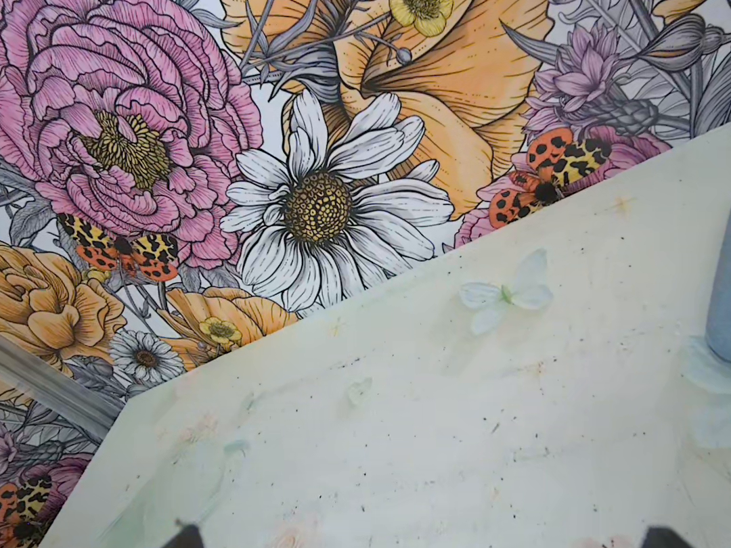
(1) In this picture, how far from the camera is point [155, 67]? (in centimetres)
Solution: 52.2 centimeters
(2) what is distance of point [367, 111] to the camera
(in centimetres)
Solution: 50.6 centimeters
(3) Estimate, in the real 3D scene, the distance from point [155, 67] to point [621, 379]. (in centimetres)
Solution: 53.3 centimeters
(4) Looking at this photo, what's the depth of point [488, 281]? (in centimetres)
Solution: 48.9 centimeters
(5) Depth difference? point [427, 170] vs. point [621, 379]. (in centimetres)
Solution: 21.5 centimeters
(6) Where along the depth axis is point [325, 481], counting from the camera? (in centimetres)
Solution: 44.5 centimeters
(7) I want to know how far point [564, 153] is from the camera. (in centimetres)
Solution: 49.4 centimeters
